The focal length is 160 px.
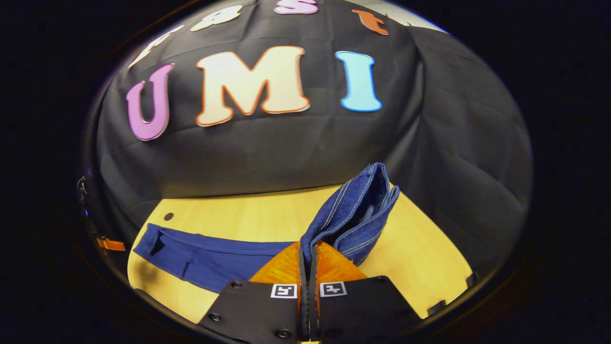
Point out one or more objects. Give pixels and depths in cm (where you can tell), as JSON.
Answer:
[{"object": "legs", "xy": [205, 256], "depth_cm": 30.7}, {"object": "wooden table", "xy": [420, 258]}, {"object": "waist", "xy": [356, 212]}]

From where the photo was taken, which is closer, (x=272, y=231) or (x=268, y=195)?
(x=272, y=231)

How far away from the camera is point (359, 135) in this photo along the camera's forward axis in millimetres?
553

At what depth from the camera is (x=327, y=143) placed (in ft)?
1.770

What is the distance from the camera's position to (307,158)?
0.552 metres

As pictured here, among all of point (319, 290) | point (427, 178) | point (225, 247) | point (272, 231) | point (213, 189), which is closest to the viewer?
point (319, 290)

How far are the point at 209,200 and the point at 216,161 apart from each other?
23.0 centimetres

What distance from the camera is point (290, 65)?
1.235ft

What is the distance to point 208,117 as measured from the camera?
1.235ft

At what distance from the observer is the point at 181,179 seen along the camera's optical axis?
475 millimetres

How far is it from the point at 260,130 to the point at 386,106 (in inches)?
20.54

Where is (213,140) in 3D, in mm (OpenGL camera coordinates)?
(-299, 134, -425)

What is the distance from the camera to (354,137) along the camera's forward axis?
0.551 metres

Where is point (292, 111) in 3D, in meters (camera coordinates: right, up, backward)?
(-0.039, 0.239, -0.455)

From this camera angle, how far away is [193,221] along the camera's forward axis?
1.480ft

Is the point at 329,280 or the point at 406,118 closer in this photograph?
the point at 329,280

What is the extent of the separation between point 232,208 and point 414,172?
98.3cm

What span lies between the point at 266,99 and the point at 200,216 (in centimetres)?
53.9
